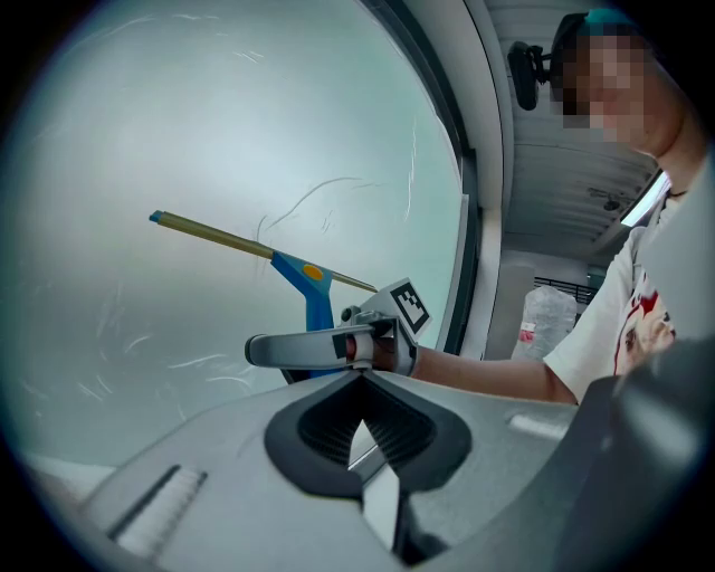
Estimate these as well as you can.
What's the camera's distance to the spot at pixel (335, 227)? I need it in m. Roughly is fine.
0.25 m.
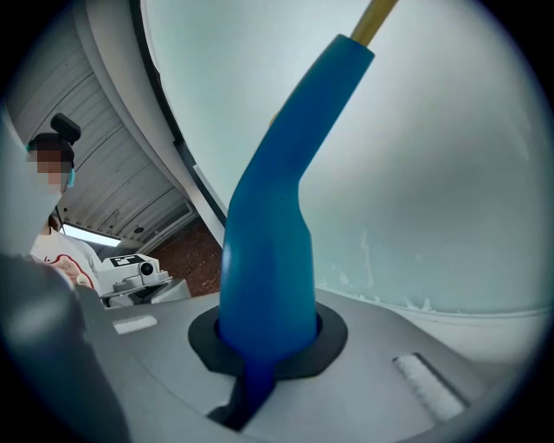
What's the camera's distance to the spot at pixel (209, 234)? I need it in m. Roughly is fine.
2.90 m.
